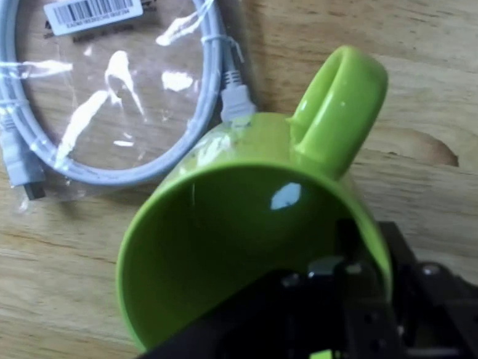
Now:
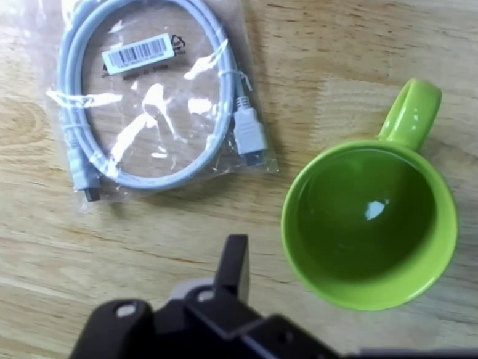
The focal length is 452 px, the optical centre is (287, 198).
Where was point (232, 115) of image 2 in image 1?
[219, 93]
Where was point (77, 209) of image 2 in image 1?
[16, 208]
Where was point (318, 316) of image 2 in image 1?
hidden
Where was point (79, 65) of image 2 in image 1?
[11, 20]
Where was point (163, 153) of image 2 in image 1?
[130, 140]
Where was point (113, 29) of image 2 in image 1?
out of view
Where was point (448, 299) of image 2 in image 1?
hidden
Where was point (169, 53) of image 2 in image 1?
[137, 10]
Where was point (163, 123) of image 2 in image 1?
[129, 101]
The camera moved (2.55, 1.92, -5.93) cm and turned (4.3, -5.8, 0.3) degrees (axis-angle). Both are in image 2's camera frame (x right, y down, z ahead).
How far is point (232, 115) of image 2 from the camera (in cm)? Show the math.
Match in image 1: (219, 93)
Lens distortion: small
With the camera's turn undone = (219, 93) rotated by (-4.3, 5.8, -0.3) degrees = (265, 129)
Disparity in x = 265 - 232 = 33 px
Pixels from centre = 265 - 287 = -22 px
Depth = (focal length · move right - pixels from centre · move ahead) / disparity = (452 · 2.55 - (-22) · (-5.93)) / 33 = (1152.6 - 130.46) / 33 = 1022.14 / 33 = 31.0 cm
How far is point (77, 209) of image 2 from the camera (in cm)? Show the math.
Match in image 1: (16, 208)
Lens distortion: small
With the camera's turn undone = (16, 208) rotated by (-4.3, 5.8, -0.3) degrees = (74, 242)
Disparity in y = 242 - 209 = 33 px
Pixels from centre = 242 - 198 = 44 px
Depth = (focal length · move down - pixels from centre · move ahead) / disparity = (452 · 1.92 - 44 · (-5.93)) / 33 = (867.84 - (-260.92)) / 33 = 1128.76 / 33 = 34.2 cm
